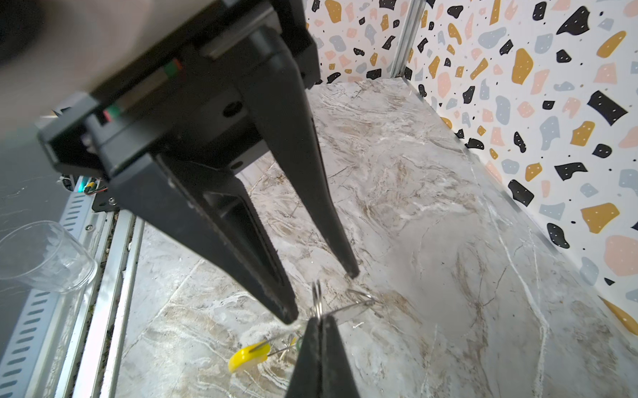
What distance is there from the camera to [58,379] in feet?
0.975

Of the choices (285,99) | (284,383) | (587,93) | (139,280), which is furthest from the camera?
(587,93)

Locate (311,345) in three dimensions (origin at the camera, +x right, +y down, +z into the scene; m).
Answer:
(-0.002, 0.043, 0.078)

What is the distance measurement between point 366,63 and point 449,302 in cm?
72.0

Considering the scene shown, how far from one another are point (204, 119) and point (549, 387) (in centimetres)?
50.0

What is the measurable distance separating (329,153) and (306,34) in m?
0.466

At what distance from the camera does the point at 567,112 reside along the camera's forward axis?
0.424 metres

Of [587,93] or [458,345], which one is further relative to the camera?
[587,93]

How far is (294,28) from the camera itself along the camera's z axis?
90 millimetres

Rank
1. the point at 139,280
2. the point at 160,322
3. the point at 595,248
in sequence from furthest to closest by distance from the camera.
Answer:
1. the point at 595,248
2. the point at 139,280
3. the point at 160,322

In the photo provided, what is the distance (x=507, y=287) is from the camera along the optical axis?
1.322 feet

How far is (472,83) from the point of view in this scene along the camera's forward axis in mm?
587

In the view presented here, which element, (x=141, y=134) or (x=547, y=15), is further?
(x=547, y=15)

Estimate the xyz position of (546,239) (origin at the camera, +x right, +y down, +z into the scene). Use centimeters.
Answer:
(45.7, 7.6, 48.1)

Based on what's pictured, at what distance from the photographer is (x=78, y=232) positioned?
15.85 inches

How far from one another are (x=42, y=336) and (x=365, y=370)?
41.9 centimetres

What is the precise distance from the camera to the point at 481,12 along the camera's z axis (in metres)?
0.533

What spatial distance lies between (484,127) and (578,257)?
1.002ft

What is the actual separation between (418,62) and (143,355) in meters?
0.910

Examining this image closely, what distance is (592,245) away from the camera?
1.388 ft

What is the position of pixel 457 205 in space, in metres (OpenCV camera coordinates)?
(0.286, 0.012, 0.496)

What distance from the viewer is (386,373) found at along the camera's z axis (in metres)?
0.323

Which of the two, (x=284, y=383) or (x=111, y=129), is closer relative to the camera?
(x=111, y=129)
